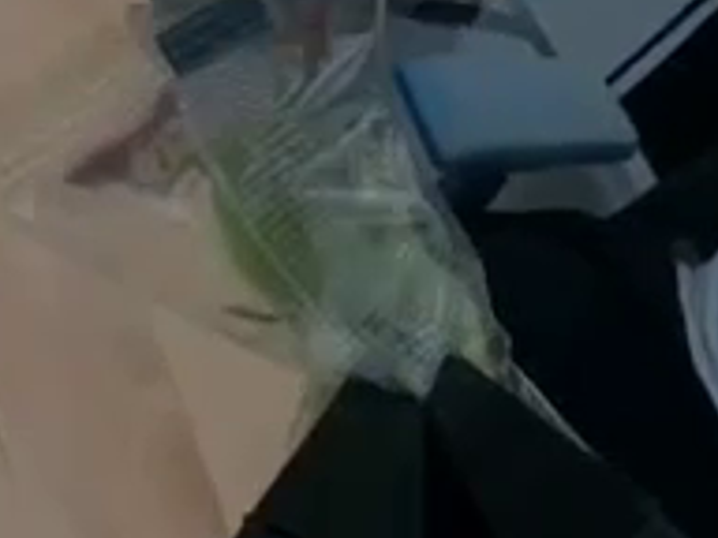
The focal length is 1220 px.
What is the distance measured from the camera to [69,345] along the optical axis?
1.156 feet

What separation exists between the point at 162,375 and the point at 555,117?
0.65 meters

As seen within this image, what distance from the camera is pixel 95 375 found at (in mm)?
352

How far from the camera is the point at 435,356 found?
10.6 centimetres

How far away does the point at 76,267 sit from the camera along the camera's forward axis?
370 mm

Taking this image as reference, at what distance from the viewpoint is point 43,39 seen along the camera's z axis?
16.39 inches

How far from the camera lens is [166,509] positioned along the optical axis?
13.48 inches

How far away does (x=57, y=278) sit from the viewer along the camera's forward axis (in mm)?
363

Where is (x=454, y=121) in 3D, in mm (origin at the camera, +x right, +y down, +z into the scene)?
(66, -105, 863)

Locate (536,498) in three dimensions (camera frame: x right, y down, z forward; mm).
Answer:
(11, 15, 79)

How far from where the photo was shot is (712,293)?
2.557 feet

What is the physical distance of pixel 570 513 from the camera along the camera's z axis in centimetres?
7.6

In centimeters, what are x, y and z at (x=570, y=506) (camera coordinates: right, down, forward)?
(1.3, 1.5, 7.7)

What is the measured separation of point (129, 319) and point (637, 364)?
478 millimetres
